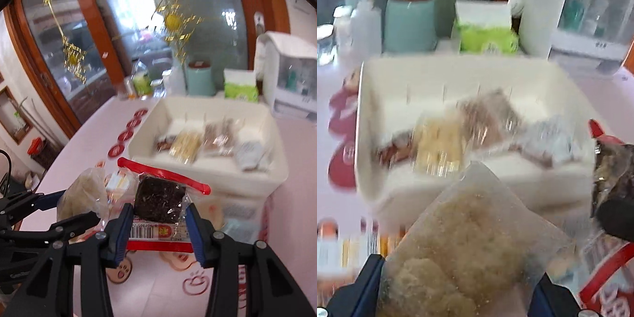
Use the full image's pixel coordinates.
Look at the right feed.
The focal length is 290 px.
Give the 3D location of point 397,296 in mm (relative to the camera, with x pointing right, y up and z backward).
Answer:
(-26, -47, -86)

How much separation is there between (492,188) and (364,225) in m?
0.234

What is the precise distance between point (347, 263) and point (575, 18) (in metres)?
0.581

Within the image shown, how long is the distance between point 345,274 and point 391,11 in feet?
1.574

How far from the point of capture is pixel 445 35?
67.5cm

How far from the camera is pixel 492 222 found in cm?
10.5

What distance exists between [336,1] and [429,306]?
652 mm

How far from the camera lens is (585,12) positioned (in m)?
0.511

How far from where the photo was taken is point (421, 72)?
0.415 metres

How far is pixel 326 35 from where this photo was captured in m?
0.486

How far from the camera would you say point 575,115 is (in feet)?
1.363

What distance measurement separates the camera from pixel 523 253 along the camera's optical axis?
10.2 cm

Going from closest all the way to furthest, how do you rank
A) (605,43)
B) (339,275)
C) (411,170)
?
(339,275) < (411,170) < (605,43)

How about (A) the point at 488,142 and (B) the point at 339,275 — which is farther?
(A) the point at 488,142

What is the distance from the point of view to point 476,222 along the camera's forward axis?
10.4cm

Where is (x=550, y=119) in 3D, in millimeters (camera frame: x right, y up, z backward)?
(107, 57, -396)

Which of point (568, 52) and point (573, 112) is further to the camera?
point (568, 52)
